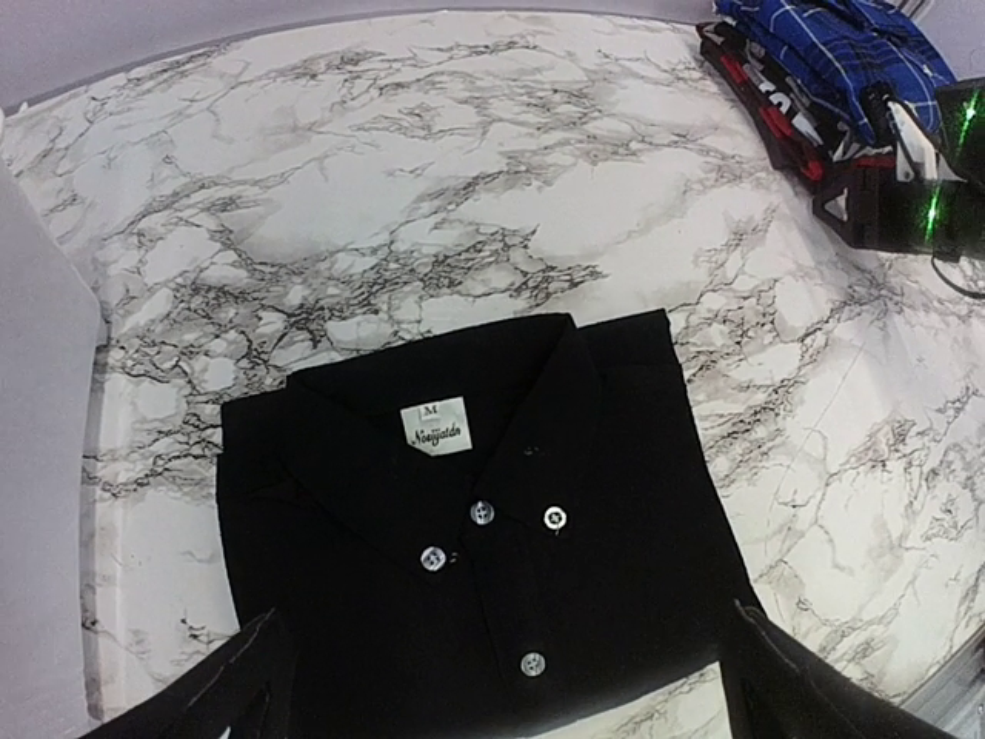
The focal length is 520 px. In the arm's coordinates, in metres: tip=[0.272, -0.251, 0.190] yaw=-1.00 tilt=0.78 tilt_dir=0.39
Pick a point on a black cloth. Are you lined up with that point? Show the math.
Black cloth: at (621, 596)
Spot straight below the gripper: (454, 594)
Gap right in the picture ≈ 0.083 m
Gap up in the picture ≈ -0.006 m
Picture right, in the arm's axes = (cos(yaw), sin(yaw)) = (cos(-1.00), sin(-1.00)) = (0.540, -0.841)
Picture up, in the arm's axes = (-sin(yaw), cos(yaw)) = (0.841, 0.540)
Move = gap right × picture right + gap up × picture up = 0.083 × (0.540, -0.841) + (-0.006) × (0.841, 0.540) = (0.040, -0.073) m
New position = tip + move = (0.272, -0.251) + (0.040, -0.073) = (0.312, -0.324) m
Distance to move = √(0.040² + (-0.073)²) = 0.083 m
Lined up (within 0.02 m)? 0.083 ≥ 0.02, so no
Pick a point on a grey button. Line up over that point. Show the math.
Grey button: at (484, 511)
Spot straight below the gripper: (454, 594)
Gap right in the picture ≈ 0.015 m
Gap up in the picture ≈ 0.039 m
Picture right, in the arm's axes = (cos(yaw), sin(yaw)) = (cos(-1.00), sin(-1.00)) = (0.540, -0.841)
Picture up, in the arm's axes = (-sin(yaw), cos(yaw)) = (0.841, 0.540)
Move = gap right × picture right + gap up × picture up = 0.015 × (0.540, -0.841) + 0.039 × (0.841, 0.540) = (0.041, 0.008) m
New position = tip + move = (0.272, -0.251) + (0.041, 0.008) = (0.313, -0.243) m
Distance to move = √(0.041² + 0.008²) = 0.042 m
Already lined up (within 0.02 m)? 0.042 ≥ 0.02, so no
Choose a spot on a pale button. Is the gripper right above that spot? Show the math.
Pale button: at (433, 558)
Spot straight below the gripper: (454, 594)
Gap right in the picture ≈ -0.010 m
Gap up in the picture ≈ 0.017 m
Picture right, in the arm's axes = (cos(yaw), sin(yaw)) = (cos(-1.00), sin(-1.00)) = (0.540, -0.841)
Picture up, in the arm's axes = (-sin(yaw), cos(yaw)) = (0.841, 0.540)
Move = gap right × picture right + gap up × picture up = -0.010 × (0.540, -0.841) + 0.017 × (0.841, 0.540) = (0.009, 0.018) m
New position = tip + move = (0.272, -0.251) + (0.009, 0.018) = (0.281, -0.233) m
Distance to move = √(0.009² + 0.018²) = 0.02012 m
Lined up (within 0.02 m)? 0.02012 ≥ 0.02, so no
